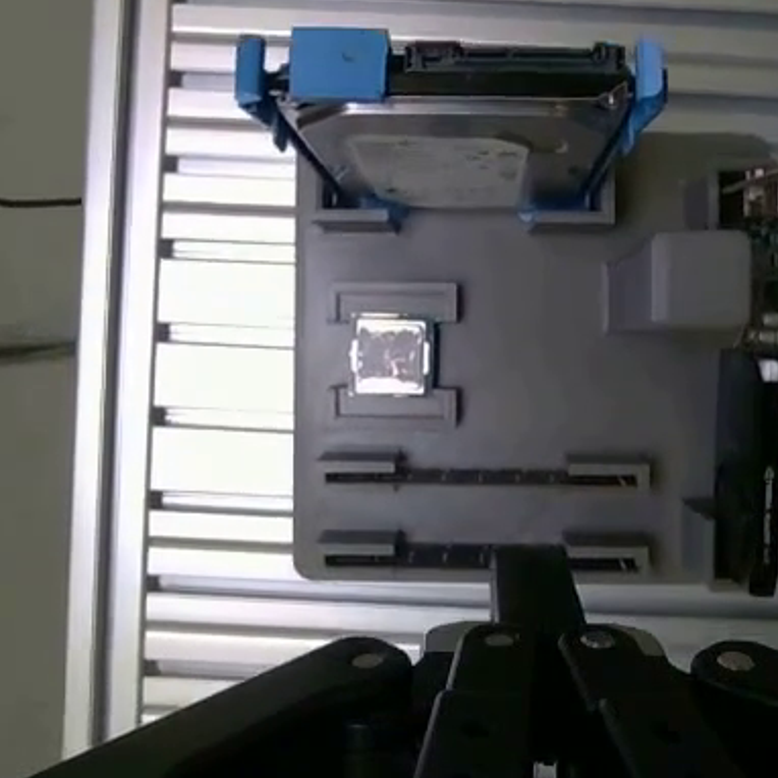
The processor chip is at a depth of 35.6 cm.
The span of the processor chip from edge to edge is 3.5 cm.
